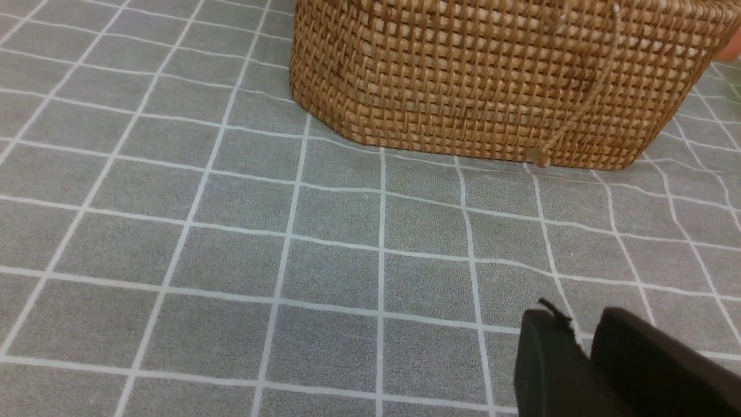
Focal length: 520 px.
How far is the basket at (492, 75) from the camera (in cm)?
32.2
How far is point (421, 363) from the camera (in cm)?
23.4
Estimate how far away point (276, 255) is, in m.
0.259
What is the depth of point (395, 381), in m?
0.225
